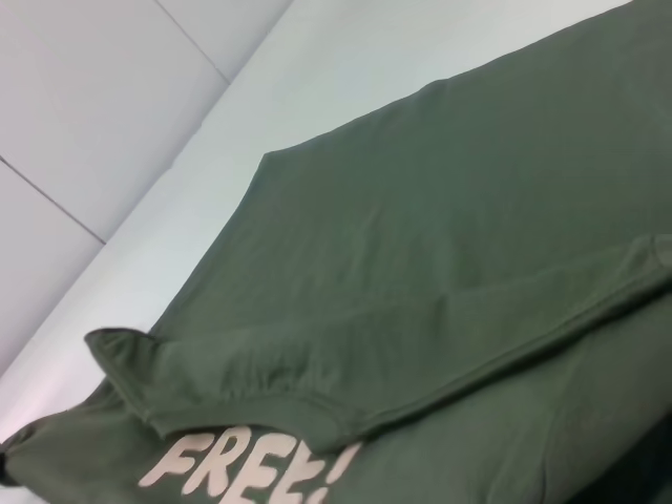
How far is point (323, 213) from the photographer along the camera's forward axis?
0.54 meters

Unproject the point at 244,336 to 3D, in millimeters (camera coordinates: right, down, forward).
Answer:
(-74, 62, 480)

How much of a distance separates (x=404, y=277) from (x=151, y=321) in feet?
1.12

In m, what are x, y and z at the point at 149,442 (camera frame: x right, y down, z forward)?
(-0.141, 0.138, 0.470)

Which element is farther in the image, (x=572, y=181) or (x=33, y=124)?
(x=33, y=124)

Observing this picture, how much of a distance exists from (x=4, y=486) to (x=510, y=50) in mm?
595

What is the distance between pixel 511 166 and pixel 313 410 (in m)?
0.20

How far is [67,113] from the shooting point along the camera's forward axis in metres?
0.98

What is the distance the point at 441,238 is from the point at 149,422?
260mm

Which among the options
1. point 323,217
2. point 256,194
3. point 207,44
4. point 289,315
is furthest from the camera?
point 207,44

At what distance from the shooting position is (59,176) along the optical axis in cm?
96.8

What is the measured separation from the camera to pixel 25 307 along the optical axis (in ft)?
3.04

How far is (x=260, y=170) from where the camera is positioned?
0.72 m

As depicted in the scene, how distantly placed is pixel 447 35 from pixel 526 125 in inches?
9.30

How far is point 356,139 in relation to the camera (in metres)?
0.60

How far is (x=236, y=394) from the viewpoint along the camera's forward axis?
1.432ft

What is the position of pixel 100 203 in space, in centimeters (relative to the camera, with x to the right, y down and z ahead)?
(-38.0, -8.1, 100.8)

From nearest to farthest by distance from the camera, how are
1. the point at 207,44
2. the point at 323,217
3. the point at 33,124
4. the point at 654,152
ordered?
the point at 654,152 → the point at 323,217 → the point at 33,124 → the point at 207,44

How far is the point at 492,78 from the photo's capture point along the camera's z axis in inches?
19.59

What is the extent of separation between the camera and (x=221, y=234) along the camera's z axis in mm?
663

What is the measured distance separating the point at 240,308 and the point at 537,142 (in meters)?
0.27

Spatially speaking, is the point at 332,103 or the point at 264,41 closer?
the point at 332,103
